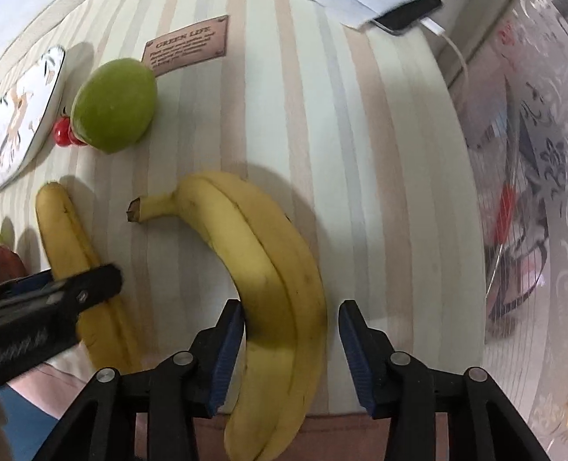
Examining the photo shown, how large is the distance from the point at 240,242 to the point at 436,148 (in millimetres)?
112

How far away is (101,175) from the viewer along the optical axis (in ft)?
0.507

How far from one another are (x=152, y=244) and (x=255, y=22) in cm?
16.2

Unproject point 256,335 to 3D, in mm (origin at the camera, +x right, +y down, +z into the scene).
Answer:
(-11, 43, 104)

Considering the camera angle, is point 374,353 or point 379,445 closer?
point 374,353

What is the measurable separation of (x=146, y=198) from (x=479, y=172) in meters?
0.512

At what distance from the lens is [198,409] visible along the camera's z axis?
6.1 centimetres

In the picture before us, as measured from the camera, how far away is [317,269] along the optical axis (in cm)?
11.7

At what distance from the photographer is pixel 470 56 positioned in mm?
226

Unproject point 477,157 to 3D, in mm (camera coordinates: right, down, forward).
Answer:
(349, -135, 386)

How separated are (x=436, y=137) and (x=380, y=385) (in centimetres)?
12.5

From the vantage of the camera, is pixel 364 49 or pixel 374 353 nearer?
pixel 374 353

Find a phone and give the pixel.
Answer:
(408,13)

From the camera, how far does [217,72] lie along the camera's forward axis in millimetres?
146

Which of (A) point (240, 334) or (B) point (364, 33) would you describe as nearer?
(A) point (240, 334)

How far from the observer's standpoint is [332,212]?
5.13 inches

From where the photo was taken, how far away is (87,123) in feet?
0.381

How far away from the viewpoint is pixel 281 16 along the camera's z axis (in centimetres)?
14.4
